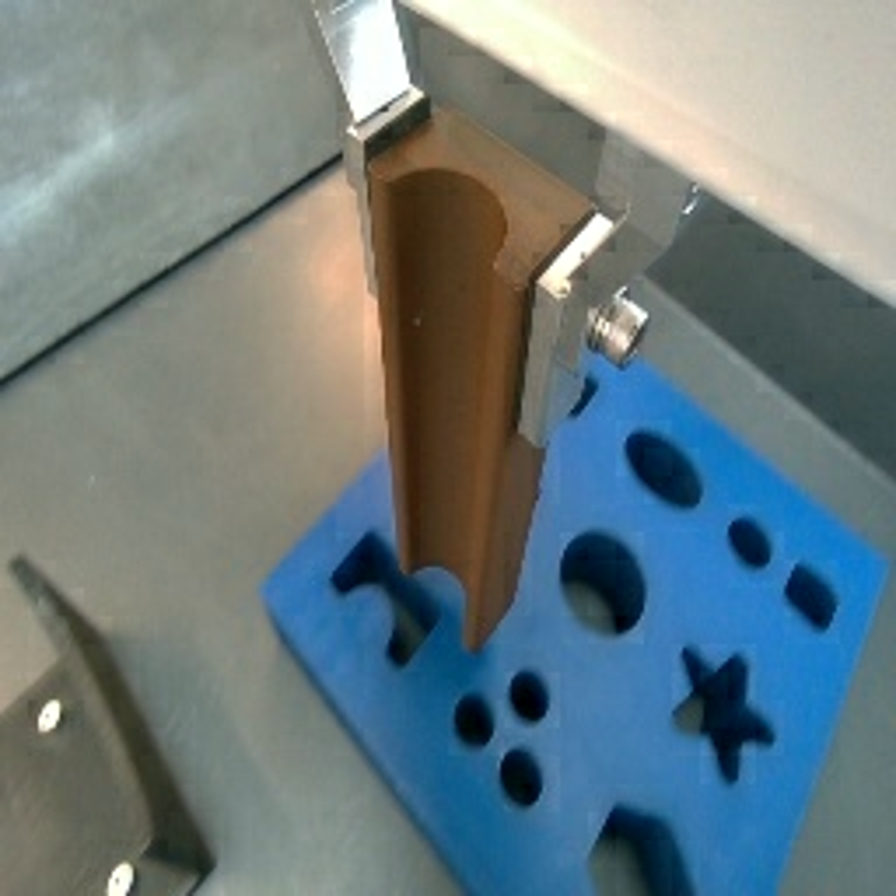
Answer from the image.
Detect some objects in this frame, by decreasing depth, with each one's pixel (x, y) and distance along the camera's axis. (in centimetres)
1. black metal bracket: [89, 806]; 26.2 cm
2. blue shape sorter board: [670, 666]; 25.6 cm

